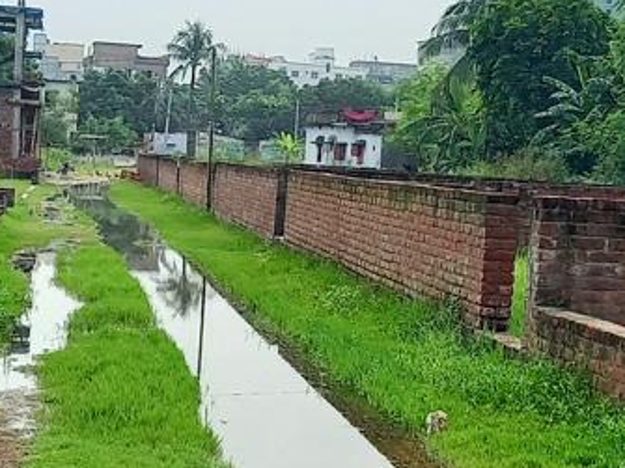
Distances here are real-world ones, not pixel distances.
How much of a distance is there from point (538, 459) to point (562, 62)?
39.4m

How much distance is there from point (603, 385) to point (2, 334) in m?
5.27

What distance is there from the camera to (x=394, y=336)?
11.8 meters

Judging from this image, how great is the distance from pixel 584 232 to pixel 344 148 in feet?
203

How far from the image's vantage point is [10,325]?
40.5 feet

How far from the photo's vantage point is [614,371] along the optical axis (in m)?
8.50

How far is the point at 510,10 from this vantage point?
152 ft

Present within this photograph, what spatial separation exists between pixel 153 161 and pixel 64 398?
43.0 metres

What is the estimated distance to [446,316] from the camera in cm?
1203

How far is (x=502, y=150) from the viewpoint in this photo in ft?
151

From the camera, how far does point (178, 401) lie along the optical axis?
8930 mm

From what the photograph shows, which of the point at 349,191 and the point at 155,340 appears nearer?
the point at 155,340

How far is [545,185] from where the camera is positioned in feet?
79.1

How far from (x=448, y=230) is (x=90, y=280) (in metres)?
5.07

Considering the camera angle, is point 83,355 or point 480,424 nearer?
point 480,424

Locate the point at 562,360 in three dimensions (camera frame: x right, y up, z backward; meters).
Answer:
(1.62, -0.82, -9.29)

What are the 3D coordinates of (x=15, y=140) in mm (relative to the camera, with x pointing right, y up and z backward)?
(-9281, 2886, -45974)

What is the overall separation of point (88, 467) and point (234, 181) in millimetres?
23121

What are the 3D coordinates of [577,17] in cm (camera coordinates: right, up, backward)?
(839, 682, -4632)

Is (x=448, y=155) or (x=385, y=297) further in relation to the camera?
(x=448, y=155)

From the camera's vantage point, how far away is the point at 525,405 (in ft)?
28.3

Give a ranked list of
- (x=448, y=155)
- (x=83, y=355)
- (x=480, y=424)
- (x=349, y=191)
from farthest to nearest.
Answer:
1. (x=448, y=155)
2. (x=349, y=191)
3. (x=83, y=355)
4. (x=480, y=424)

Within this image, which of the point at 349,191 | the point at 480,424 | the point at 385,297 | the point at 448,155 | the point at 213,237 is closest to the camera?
the point at 480,424
